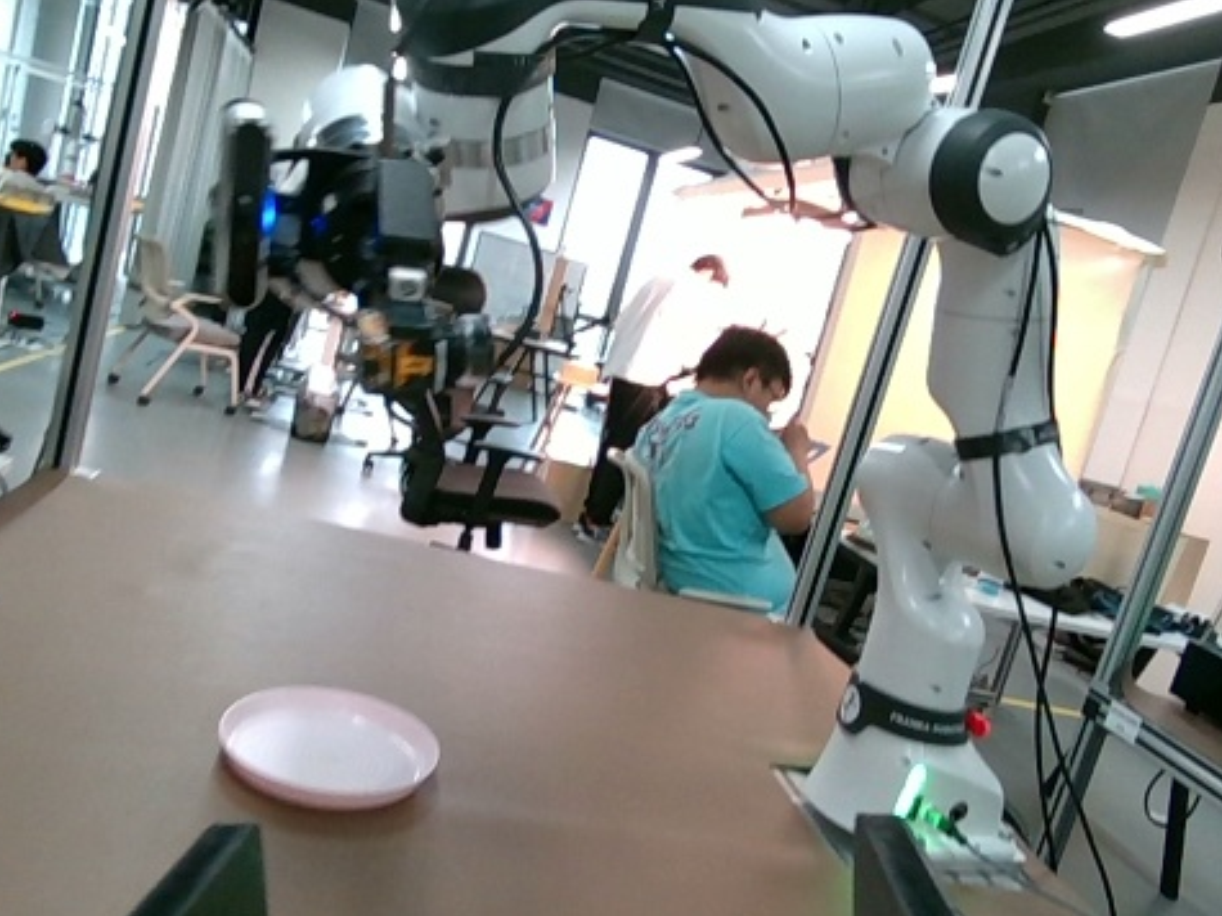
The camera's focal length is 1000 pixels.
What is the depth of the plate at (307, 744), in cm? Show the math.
Actual size ≈ 17.7 cm
Opposite edges: (222, 748), (438, 748)
Size in pixels = 438 - 222 = 216 px
Depth = focal length * actual size / size in pixels = 1000 * 17.7 / 216 = 81.9 cm
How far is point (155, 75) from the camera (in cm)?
125.1
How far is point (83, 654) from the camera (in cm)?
88.9
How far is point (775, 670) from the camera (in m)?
1.414
